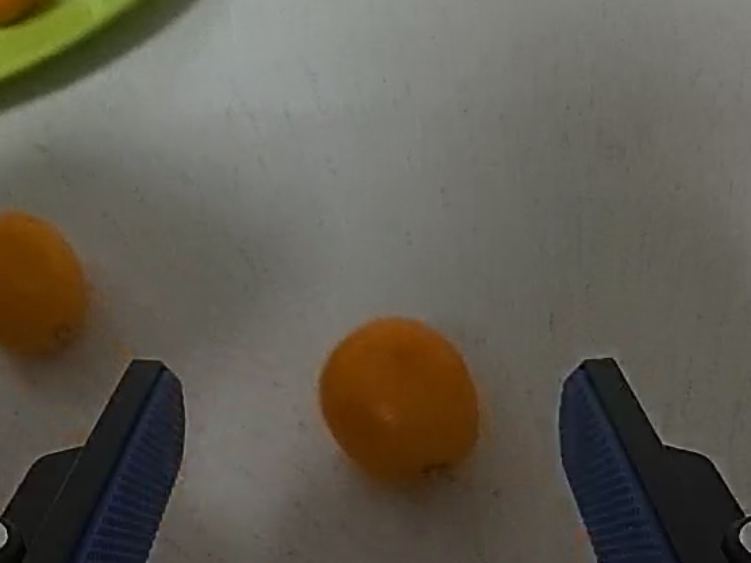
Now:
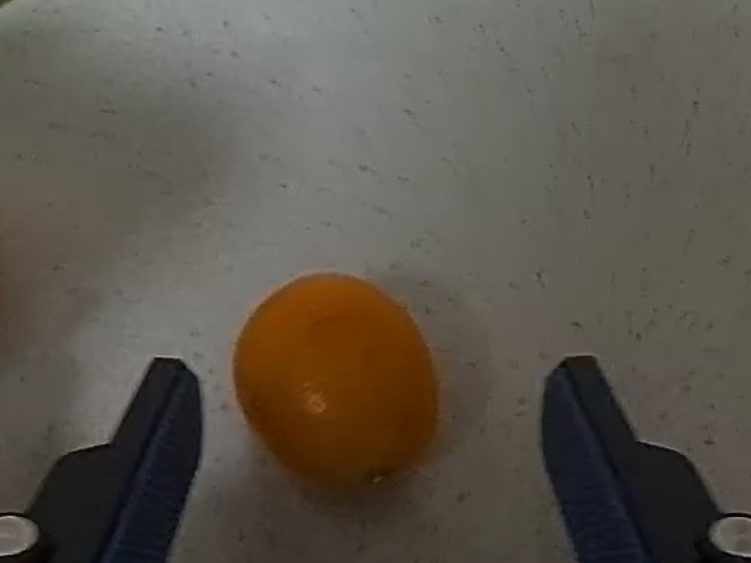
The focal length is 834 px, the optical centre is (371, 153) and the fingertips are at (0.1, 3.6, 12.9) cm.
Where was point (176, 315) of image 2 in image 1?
[256, 353]
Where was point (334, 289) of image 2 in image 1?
[399, 331]
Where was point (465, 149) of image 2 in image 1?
[488, 219]
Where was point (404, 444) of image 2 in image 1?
[451, 450]
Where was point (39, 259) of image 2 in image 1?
[132, 306]
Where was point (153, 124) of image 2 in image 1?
[224, 194]
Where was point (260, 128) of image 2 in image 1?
[317, 200]
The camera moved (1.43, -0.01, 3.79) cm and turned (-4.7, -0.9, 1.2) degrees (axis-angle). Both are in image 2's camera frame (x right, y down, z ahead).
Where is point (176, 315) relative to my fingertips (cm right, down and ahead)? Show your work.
In image 1: (256, 353)
Lens distortion: small
Corrected for the turn = (256, 353) rotated by (4.7, 0.9, -1.2) degrees = (274, 284)
Shift in x = 274 - 176 = 98 px
Pixels from centre = 274 - 371 = -97 px
Depth = (focal length * move right - pixels from centre * move ahead) / shift = (834 * 1.43 - (-97) * 3.79) / 98 = (1192.62 - (-367.63)) / 98 = 1560.25 / 98 = 15.9 cm
Right of the camera = (x - centre x) * depth / focal length = (176 - 371) * 15.9 / 834 = -3.7 cm
Down from the camera = (y - centre y) * depth / focal length = (315 - 153) * 15.9 / 834 = 3.1 cm
From the fingertips = (right, down, depth) - fingertips = (-3.7, 3.1, 15.9) - (0.1, 3.6, 12.9) = (-3.8, -0.5, 3.0) cm
If I closed now, would that point be between the fingertips? no
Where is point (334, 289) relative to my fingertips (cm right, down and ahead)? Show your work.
In image 1: (399, 331)
Lens distortion: small
Corrected for the turn = (399, 331) rotated by (4.7, 0.9, -1.2) degrees = (415, 260)
Shift in x = 415 - 334 = 81 px
Pixels from centre = 415 - 371 = 44 px
Depth = (focal length * move right - pixels from centre * move ahead) / shift = (834 * 1.43 - 44 * 3.79) / 81 = (1192.62 - 166.76) / 81 = 1025.86 / 81 = 12.7 cm
Right of the camera = (x - centre x) * depth / focal length = (334 - 371) * 12.7 / 834 = -0.6 cm
Down from the camera = (y - centre y) * depth / focal length = (289 - 153) * 12.7 / 834 = 2.1 cm
From the fingertips = (right, down, depth) - fingertips = (-0.6, 2.1, 12.7) - (0.1, 3.6, 12.9) = (-0.7, -1.5, -0.2) cm
If I closed now, would that point be between the fingertips? maybe
